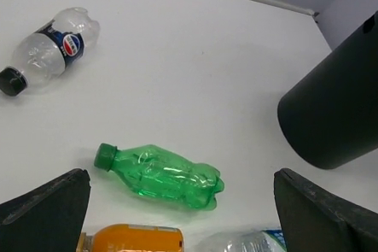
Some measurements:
> which way to nudge the arm for the bin @ (371, 91), left or right
right
> Side of the dark-label bottle @ (47, 53) with respect to the end effector: left or right?
left
> Is the dark-label bottle @ (47, 53) beyond where the jaws end up after a 17 centimetres advance along their pointing direction? (yes/no)
yes
> By how much should the gripper move forward to bring its tips level with the bin @ (371, 91)? (Unit: cm) Number only.
27.0
